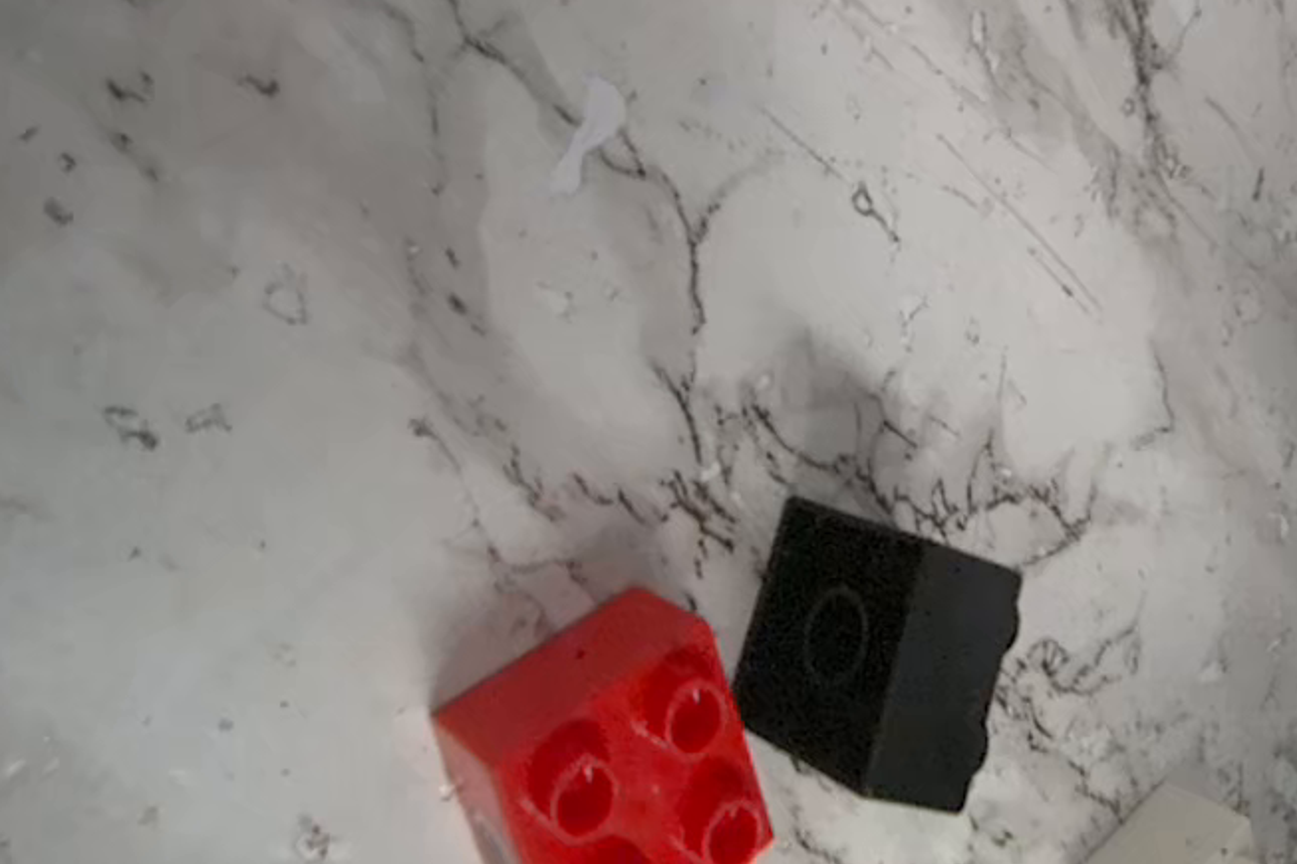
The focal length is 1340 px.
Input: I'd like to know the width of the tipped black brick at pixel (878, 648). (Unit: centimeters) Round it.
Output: 4 cm
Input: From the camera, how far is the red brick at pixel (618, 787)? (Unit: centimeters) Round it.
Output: 16 cm
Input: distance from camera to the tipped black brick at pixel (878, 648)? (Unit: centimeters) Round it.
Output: 18 cm
